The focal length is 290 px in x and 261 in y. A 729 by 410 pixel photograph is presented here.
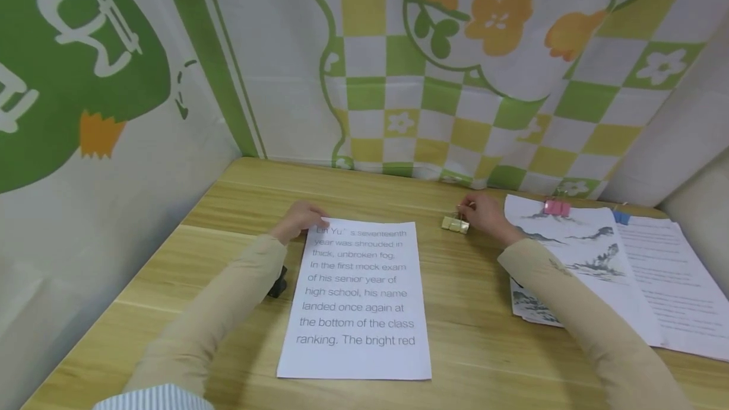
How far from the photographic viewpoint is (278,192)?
657 mm

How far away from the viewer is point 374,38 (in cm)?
48.4

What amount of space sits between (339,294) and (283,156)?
1.347 ft

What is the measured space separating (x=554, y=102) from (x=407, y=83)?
0.878 feet

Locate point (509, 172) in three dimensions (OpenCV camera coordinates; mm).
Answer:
(337, -83, 664)

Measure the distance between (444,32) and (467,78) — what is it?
88 millimetres

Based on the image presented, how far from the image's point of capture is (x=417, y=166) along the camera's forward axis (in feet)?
2.228

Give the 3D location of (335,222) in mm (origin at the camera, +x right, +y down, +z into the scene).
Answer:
(-57, 39, 579)

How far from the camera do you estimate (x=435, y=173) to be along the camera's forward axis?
26.46 inches

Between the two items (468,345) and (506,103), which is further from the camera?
(506,103)

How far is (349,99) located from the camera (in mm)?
577

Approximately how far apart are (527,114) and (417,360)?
1.569ft

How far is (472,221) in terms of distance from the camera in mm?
516

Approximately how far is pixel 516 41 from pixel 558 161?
0.295 m

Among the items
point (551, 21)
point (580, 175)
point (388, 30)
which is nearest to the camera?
point (551, 21)

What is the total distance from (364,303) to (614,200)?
2.043 feet

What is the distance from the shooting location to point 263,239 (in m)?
0.408

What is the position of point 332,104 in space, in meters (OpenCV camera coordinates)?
(-0.063, -0.221, 0.580)

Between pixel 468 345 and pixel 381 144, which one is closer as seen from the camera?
pixel 468 345

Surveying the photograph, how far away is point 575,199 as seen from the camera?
2.062 feet

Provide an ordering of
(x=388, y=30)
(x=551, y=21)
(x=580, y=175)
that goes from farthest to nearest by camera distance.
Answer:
1. (x=580, y=175)
2. (x=388, y=30)
3. (x=551, y=21)

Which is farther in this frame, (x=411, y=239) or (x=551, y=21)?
(x=411, y=239)

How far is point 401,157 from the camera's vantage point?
2.196 ft
